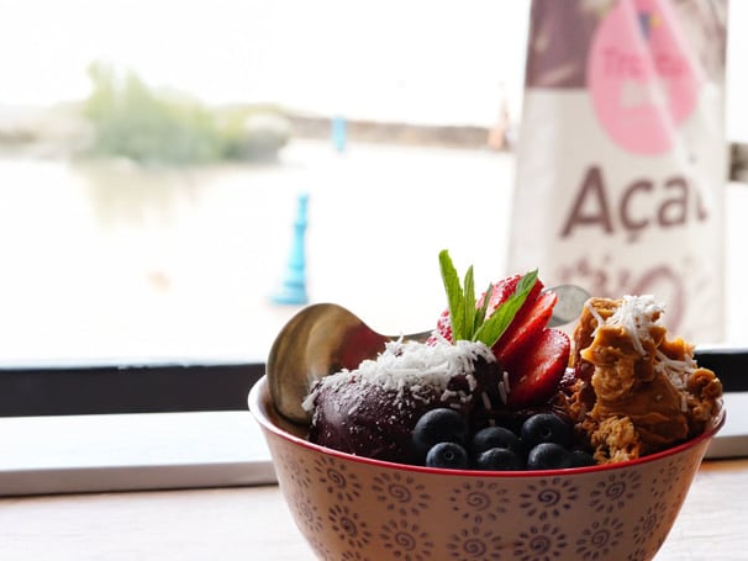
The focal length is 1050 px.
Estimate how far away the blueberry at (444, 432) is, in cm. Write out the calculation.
Opposite edges: (412, 438), (467, 422)
True size ≈ 2.3 cm
Size in pixels = √((467 − 412)² + (438 − 422)²) = 57 px
Depth = focal length × true size / size in pixels = 1050 × 2.3 / 57 = 42.4 cm
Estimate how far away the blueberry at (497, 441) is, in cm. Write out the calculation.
Opposite edges: (471, 442), (522, 441)
True size ≈ 2.0 cm
Size in pixels = √((522 − 471)² + (442 − 441)²) = 51 px
Depth = focal length × true size / size in pixels = 1050 × 2.0 / 51 = 41.2 cm
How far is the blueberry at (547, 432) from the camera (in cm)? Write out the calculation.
Opposite edges: (520, 430), (573, 429)
True size ≈ 2.2 cm
Size in pixels = √((573 − 520)² + (430 − 429)²) = 53 px
Depth = focal length × true size / size in pixels = 1050 × 2.2 / 53 = 43.6 cm
